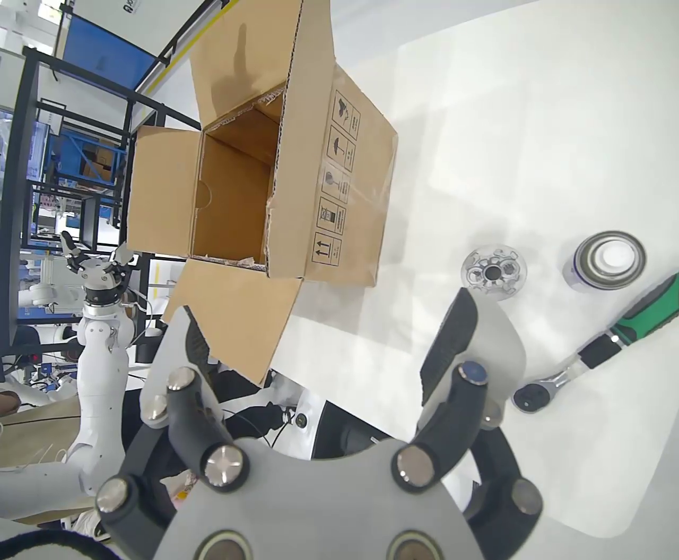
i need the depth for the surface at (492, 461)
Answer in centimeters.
Around 7.6 centimeters.

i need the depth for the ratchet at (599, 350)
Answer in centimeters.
Around 22.4 centimeters.

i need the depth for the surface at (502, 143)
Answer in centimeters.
Around 29.4 centimeters.

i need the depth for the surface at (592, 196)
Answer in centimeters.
Around 24.1 centimeters.

